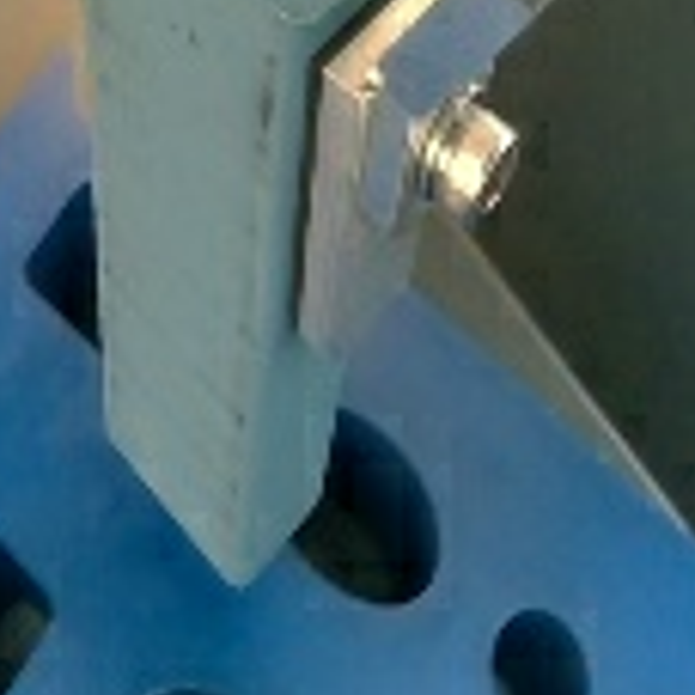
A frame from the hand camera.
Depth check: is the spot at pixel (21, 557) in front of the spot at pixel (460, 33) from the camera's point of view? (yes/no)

no

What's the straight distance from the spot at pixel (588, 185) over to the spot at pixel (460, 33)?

18 centimeters

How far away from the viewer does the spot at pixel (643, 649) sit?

23 centimeters

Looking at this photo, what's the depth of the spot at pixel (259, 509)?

17 centimeters

